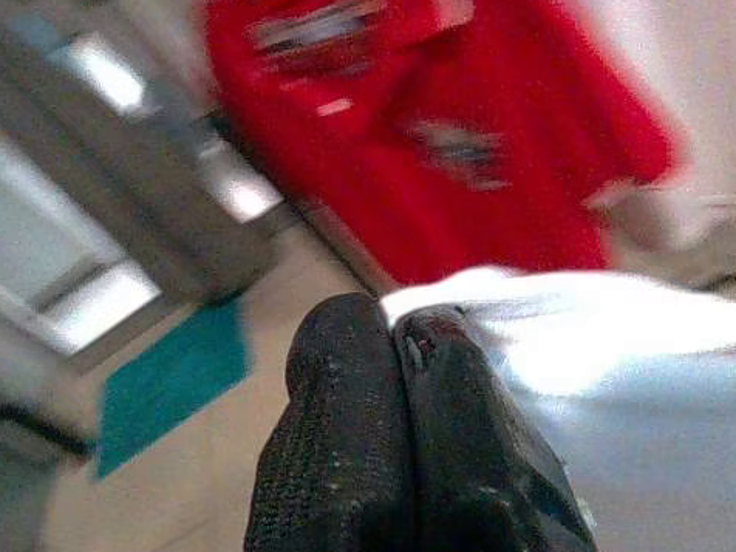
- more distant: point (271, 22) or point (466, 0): Point (271, 22)
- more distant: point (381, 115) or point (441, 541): Point (381, 115)
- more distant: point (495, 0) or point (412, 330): Point (495, 0)
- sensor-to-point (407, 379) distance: 73mm
